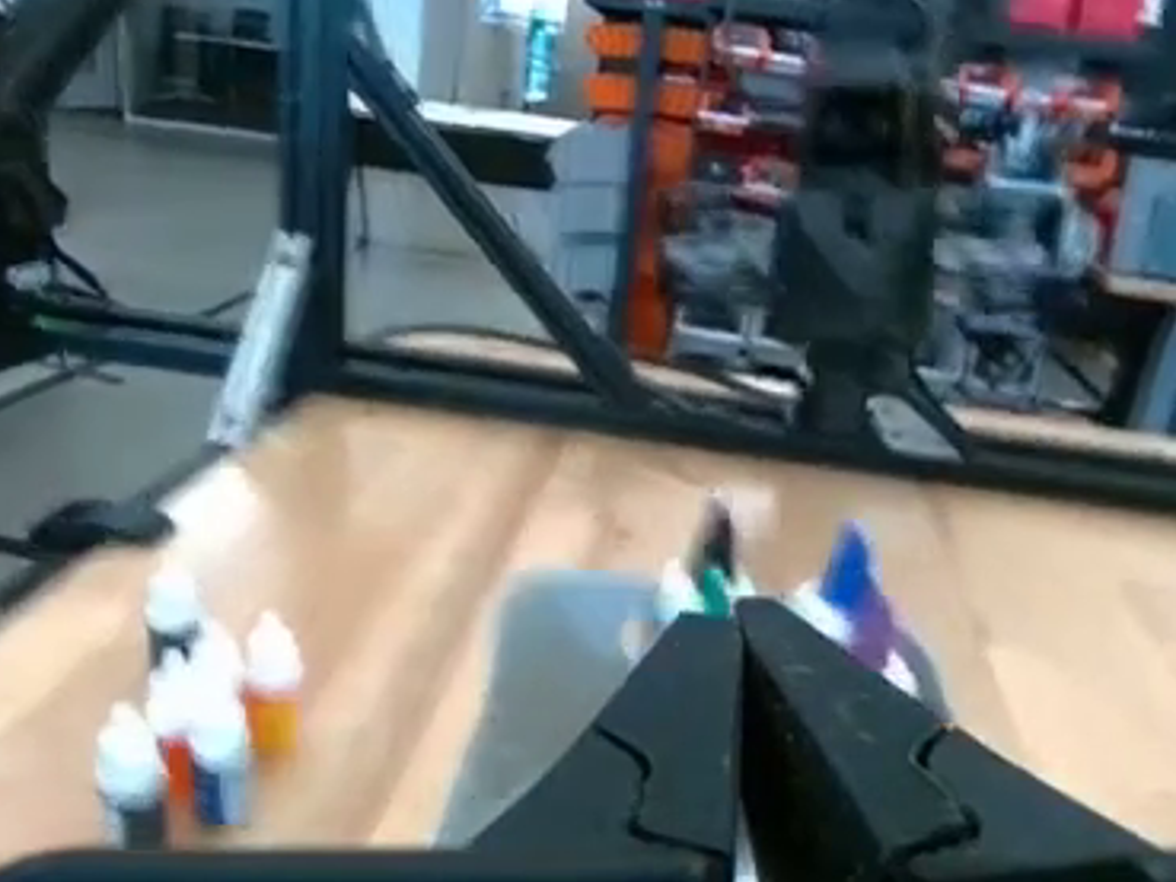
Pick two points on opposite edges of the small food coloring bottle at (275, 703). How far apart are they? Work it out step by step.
Physical size ≈ 5.0 cm
Opposite edges: (275, 616), (275, 756)
Size in the image = 756 - 616 = 140 px
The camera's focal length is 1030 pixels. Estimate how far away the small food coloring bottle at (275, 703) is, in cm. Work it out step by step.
Distance from the camera = focal length * physical size / size in the image = 1030 * 5.0 / 140 = 36.8 cm
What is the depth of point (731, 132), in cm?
231.2
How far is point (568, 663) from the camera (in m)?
0.35
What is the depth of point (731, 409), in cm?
72.3
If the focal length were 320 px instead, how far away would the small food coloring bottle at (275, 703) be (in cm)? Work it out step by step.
Distance from the camera = focal length * physical size / size in the image = 320 * 5.0 / 140 = 11.4 cm
